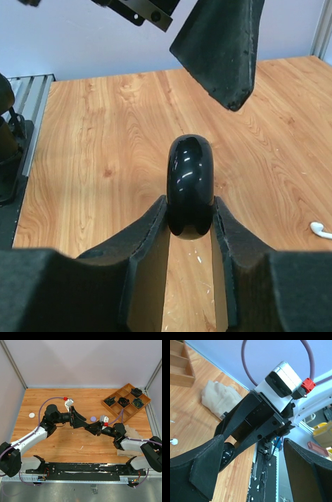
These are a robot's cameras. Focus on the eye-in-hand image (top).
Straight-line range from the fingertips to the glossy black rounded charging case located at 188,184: 0.041 m.
